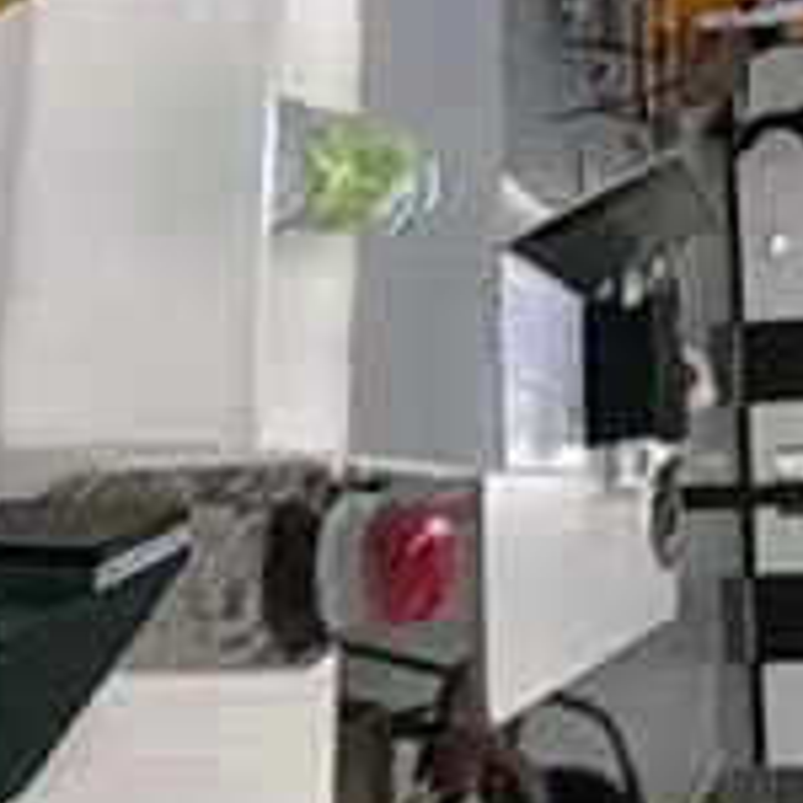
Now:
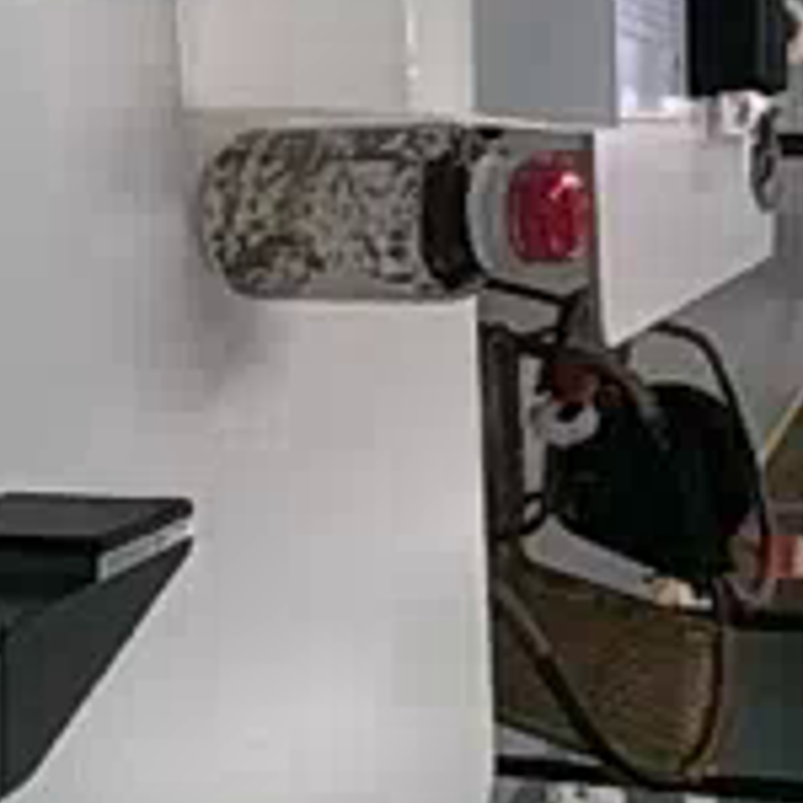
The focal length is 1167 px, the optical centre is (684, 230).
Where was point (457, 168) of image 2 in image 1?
[308, 512]
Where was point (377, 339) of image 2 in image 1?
[211, 720]
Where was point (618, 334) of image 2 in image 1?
[505, 708]
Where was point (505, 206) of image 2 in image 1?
[362, 553]
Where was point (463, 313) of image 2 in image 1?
[312, 680]
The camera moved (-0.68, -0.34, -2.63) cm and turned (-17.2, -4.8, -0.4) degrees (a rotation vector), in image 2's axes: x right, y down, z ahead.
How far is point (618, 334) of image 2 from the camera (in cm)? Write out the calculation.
Same point in image 1: (505, 708)
Lens distortion: small
With the camera's turn undone = (505, 708) rotated by (17.2, 4.8, 0.4) degrees = (612, 330)
Disparity in x = 612 − 618 = -6 px, too small to triangulate
Depth by eye ≈ 130.8 cm
